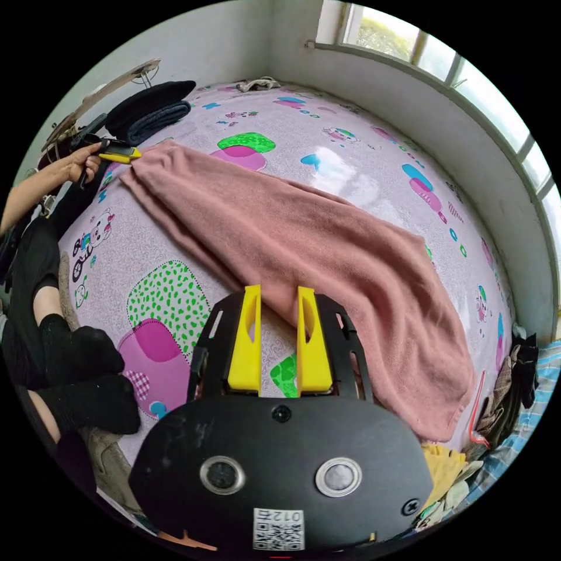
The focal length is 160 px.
What's the depth of the spot at <410, 294> in this frame?
a) 7.8 cm
b) 38.5 cm
c) 22.6 cm
d) 13.3 cm
c) 22.6 cm
Which of these two is further from the camera: the spot at <227, 377>, the spot at <166, 346>?
a) the spot at <227, 377>
b) the spot at <166, 346>
b) the spot at <166, 346>
Can you measure the spot at <199, 322> to the spot at <410, 294>?
a) 58.2 cm
b) 33.5 cm
c) 19.2 cm
b) 33.5 cm
Do you think the spot at <213, 186> or the spot at <199, 322> is closer to the camera?
a) the spot at <199, 322>
b) the spot at <213, 186>
a) the spot at <199, 322>
When you look at this picture and think about how far things are from the camera, which would you say is nearer, the spot at <279, 359> or the spot at <308, 429>?
a) the spot at <308, 429>
b) the spot at <279, 359>
a) the spot at <308, 429>
Kindly provide the distance between the spot at <213, 186> and the spot at <279, 359>.
a) 31.2 cm
b) 15.4 cm
c) 63.2 cm
a) 31.2 cm
